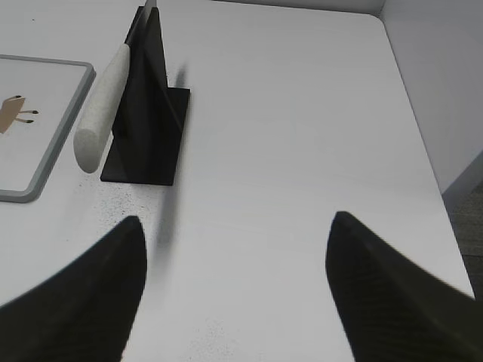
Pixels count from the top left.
A grasp on the knife handle at x=91, y=136 requires a jaw opening of about 22 millimeters.
Comparing how far the black holder at x=148, y=126 and the knife handle at x=91, y=136 are from the camera, the farther is the black holder.
